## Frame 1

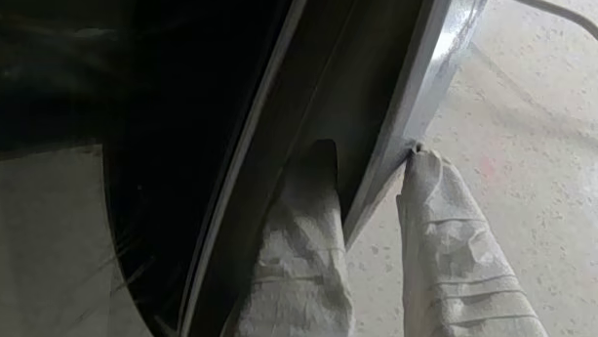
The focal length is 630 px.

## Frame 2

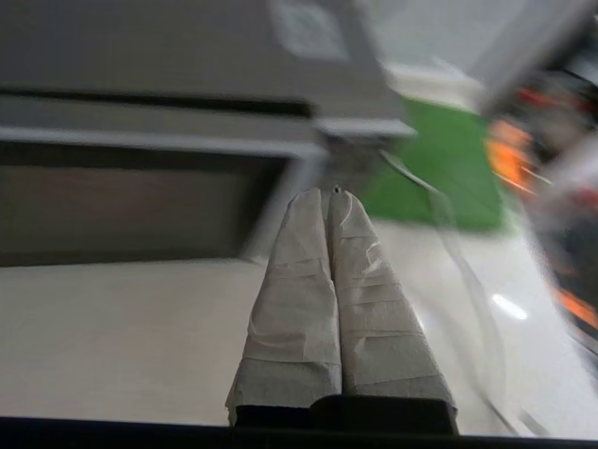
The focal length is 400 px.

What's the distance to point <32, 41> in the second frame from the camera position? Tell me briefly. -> Looks like 0.314 m.
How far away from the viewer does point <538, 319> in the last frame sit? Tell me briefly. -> 0.684 m or so.
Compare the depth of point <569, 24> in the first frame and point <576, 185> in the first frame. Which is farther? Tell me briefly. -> Point <569, 24> in the first frame is the farther one.
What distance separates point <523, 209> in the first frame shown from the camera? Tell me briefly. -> Roughly 0.394 m.
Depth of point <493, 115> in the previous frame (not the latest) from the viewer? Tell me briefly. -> About 0.432 m.
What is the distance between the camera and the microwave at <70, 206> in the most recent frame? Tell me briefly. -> About 0.375 m.
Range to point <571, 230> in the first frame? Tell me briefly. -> 0.394 m, roughly.
